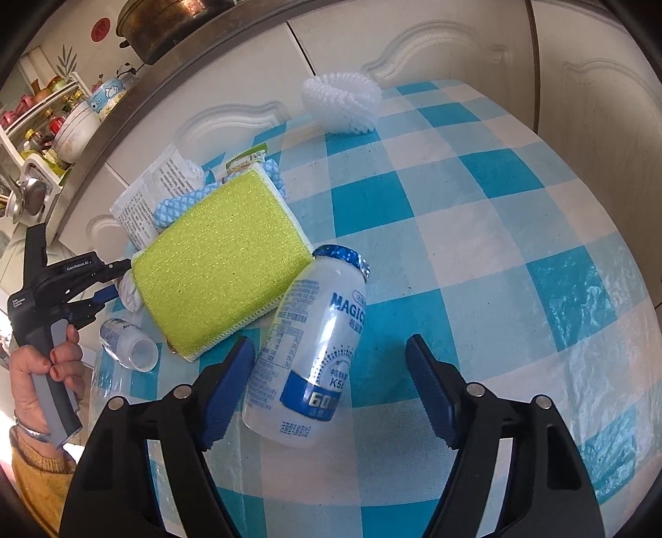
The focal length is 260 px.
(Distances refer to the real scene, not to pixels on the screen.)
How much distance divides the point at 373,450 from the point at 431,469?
3.1cm

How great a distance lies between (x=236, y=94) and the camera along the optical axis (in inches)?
11.42

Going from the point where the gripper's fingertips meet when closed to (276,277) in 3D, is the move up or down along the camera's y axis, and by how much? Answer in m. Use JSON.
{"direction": "up", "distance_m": 0.034}

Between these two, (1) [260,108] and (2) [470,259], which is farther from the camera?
(1) [260,108]

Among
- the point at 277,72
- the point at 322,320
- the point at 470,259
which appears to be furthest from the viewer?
the point at 277,72

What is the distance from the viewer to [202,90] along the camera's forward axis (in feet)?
0.89

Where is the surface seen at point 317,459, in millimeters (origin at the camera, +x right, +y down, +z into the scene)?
(-8, 96, 107)

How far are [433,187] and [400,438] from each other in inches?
6.49

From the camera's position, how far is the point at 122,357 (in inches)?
6.10

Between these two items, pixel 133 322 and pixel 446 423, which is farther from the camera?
pixel 133 322

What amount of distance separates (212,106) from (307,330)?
0.39m

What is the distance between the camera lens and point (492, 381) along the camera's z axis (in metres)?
0.10

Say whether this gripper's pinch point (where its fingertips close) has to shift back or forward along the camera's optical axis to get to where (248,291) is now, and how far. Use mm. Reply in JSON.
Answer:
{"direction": "forward", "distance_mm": 20}

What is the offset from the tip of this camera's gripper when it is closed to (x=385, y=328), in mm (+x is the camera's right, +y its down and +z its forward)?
(27, -7, 4)

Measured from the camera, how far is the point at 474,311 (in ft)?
0.39

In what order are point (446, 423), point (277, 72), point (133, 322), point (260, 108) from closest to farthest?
1. point (446, 423)
2. point (133, 322)
3. point (277, 72)
4. point (260, 108)

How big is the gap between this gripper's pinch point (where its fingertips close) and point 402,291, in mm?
48

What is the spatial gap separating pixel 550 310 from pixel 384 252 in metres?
0.11

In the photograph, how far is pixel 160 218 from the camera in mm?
151

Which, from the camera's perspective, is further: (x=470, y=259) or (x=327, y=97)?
(x=327, y=97)

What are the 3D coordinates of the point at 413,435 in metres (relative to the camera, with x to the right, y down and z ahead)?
(0.038, 0.077, 0.100)

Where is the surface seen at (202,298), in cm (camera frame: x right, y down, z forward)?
(-8.4, 1.5, 14.8)

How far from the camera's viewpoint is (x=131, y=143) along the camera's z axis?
0.986ft

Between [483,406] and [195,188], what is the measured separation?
0.800 ft

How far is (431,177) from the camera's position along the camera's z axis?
17.7 centimetres

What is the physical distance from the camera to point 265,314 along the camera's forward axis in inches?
6.44
